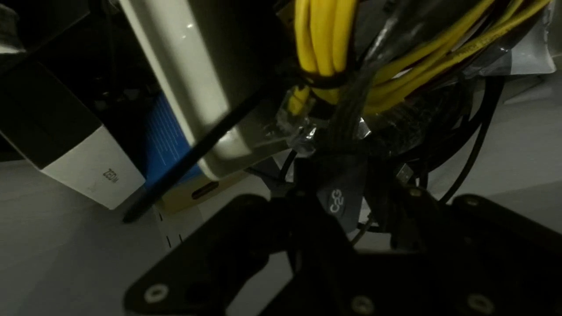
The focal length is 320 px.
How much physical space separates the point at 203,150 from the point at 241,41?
0.06m

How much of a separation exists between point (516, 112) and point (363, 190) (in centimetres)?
21.1

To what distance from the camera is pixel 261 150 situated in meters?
0.14

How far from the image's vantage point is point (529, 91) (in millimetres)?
264

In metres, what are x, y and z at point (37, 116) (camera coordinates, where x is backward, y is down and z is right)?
(-0.212, -0.028, -0.161)

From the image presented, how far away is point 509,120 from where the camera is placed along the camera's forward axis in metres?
0.29

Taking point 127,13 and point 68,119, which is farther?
point 68,119

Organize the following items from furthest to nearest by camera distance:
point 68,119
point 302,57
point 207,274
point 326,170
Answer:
point 68,119, point 326,170, point 302,57, point 207,274

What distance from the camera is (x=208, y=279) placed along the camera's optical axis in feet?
0.27

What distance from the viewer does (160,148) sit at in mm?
356

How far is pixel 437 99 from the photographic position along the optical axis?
9.95 inches

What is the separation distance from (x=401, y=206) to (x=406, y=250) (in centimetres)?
1.8

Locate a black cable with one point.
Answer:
[481, 140]

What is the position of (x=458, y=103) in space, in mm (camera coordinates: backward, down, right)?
(-255, -44, 139)

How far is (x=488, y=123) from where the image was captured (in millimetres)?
269

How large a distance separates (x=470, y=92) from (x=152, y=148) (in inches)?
12.43

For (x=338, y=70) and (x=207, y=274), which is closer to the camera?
(x=207, y=274)

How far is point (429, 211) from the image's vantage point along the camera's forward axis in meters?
0.11
